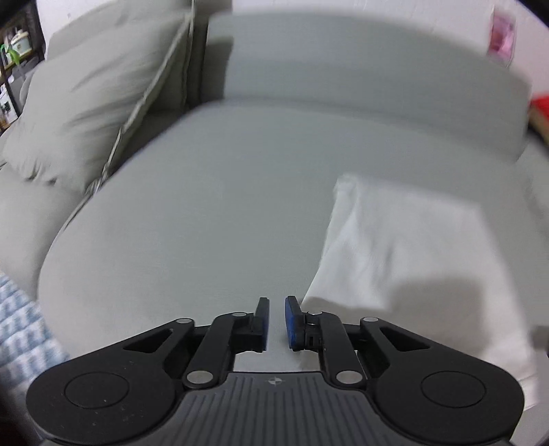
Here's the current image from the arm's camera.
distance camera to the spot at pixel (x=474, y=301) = 7.6 in
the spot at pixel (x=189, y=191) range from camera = 12.8 in
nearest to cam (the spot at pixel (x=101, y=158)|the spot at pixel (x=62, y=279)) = The spot at pixel (x=62, y=279)
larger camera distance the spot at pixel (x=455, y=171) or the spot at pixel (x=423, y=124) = The spot at pixel (x=423, y=124)
